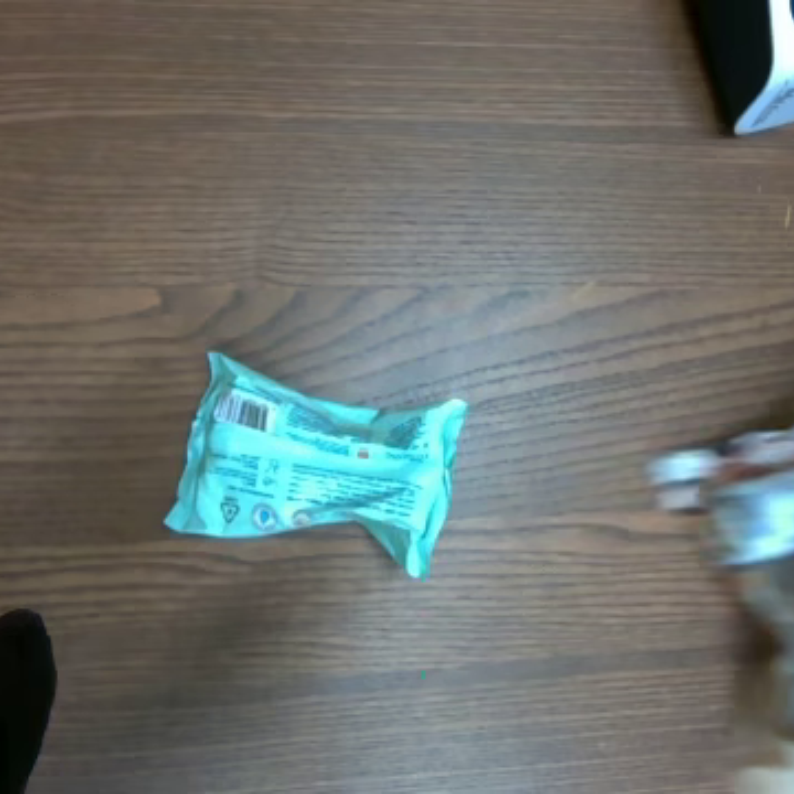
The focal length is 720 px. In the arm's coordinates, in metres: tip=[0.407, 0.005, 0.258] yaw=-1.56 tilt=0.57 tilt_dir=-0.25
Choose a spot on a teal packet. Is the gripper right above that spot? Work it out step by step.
Teal packet: at (301, 462)
Going straight down, the gripper lands at: (334, 522)
Offset right in the image ≈ -0.016 m
Offset up in the image ≈ 0.027 m
Image right, in the arm's axes = (cos(yaw), sin(yaw)) = (cos(-1.56), sin(-1.56)) = (0.011, -1.000)
Image up, in the arm's axes = (-sin(yaw), cos(yaw)) = (1.000, 0.011)
Move = offset right × image right + offset up × image up = -0.016 × (0.011, -1.000) + 0.027 × (1.000, 0.011) = (0.027, 0.016) m
New position = tip + move = (0.407, 0.005) + (0.027, 0.016) = (0.434, 0.021) m
Length of the move = √(0.027² + 0.016²) = 0.031 m
Lined up (within 0.02 m)? 0.031 ≥ 0.02, so no
